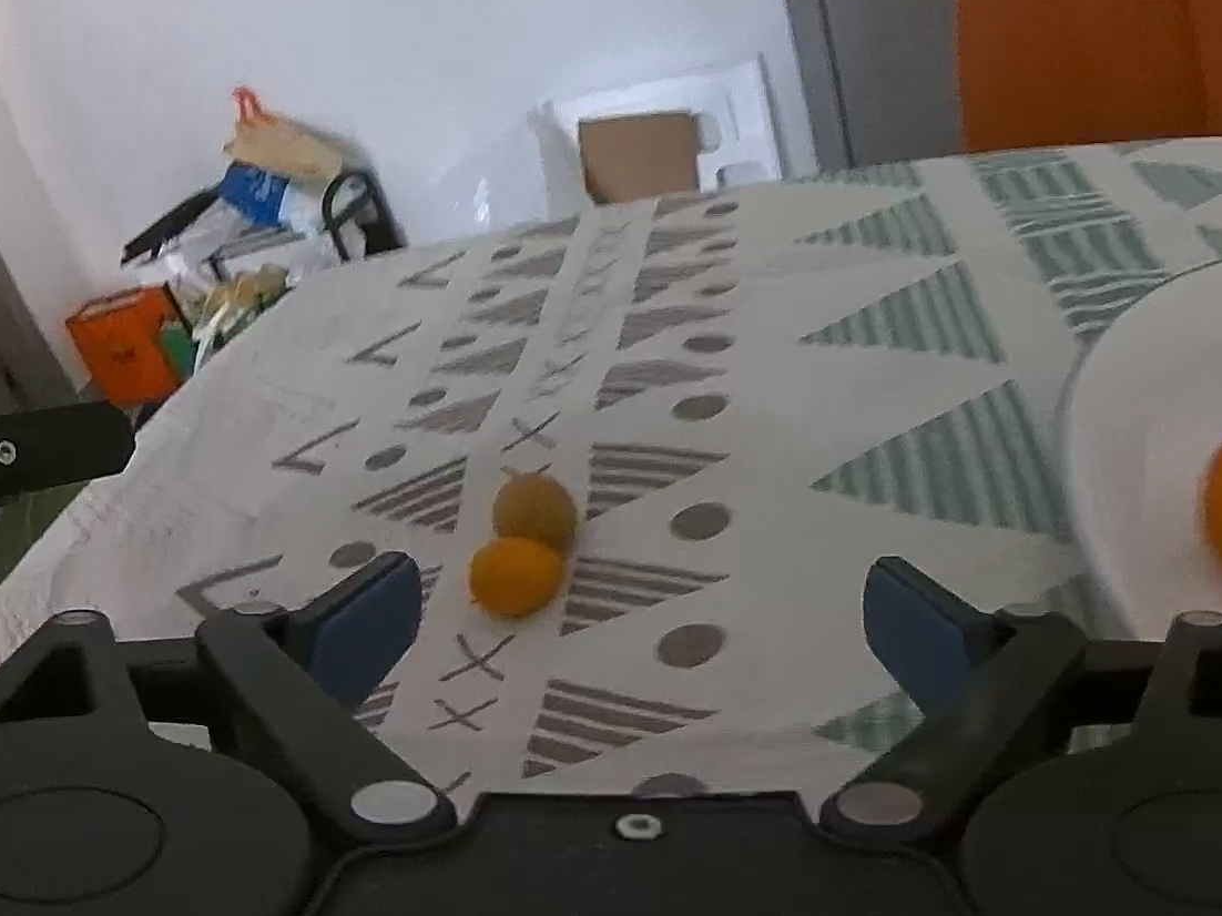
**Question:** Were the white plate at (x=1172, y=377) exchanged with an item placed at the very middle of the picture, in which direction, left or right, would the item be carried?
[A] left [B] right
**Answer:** B

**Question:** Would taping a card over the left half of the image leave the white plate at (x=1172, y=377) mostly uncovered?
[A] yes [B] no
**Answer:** A

